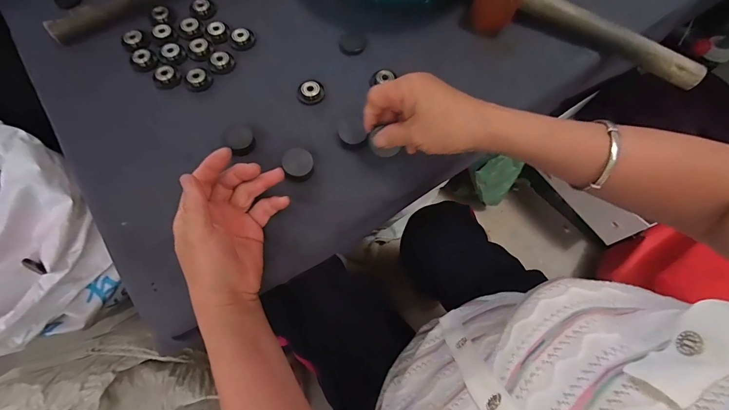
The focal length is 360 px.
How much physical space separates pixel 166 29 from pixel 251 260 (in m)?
0.340

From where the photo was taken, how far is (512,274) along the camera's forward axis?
50.3cm

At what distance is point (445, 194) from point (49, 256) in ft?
2.579

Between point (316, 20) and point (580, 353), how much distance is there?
1.531 ft

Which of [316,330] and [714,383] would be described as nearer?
[714,383]

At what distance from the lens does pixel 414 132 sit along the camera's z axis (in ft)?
1.022

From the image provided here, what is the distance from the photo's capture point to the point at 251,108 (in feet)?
1.428

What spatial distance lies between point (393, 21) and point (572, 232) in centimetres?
70.8

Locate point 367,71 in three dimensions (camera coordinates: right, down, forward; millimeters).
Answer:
(4, -165, 445)

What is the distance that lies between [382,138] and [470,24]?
0.244 metres

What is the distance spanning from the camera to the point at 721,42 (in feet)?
2.745

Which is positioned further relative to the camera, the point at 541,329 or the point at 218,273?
the point at 218,273

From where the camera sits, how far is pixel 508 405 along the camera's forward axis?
0.216m

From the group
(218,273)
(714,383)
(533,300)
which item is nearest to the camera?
(714,383)

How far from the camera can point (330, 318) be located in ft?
1.603

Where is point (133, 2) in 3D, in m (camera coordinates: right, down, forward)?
(-0.302, -0.265, 0.473)

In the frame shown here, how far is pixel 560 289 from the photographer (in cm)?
26.2

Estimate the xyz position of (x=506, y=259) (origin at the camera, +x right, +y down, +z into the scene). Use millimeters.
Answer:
(199, 76, 507)

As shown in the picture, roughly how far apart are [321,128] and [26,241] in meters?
0.437

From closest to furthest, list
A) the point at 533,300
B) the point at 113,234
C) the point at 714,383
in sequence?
the point at 714,383
the point at 533,300
the point at 113,234

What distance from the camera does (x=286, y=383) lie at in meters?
0.308

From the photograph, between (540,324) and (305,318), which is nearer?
(540,324)

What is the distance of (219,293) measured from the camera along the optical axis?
29.2cm
